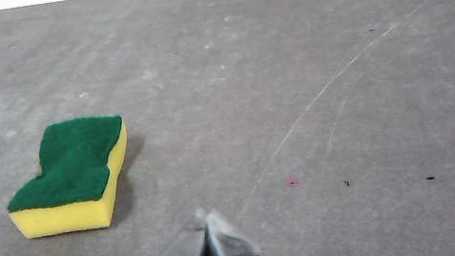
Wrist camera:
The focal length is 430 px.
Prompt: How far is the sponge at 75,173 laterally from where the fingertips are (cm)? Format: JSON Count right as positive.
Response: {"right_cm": -9.3}

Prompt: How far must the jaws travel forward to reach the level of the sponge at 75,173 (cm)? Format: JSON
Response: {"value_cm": 15.9}

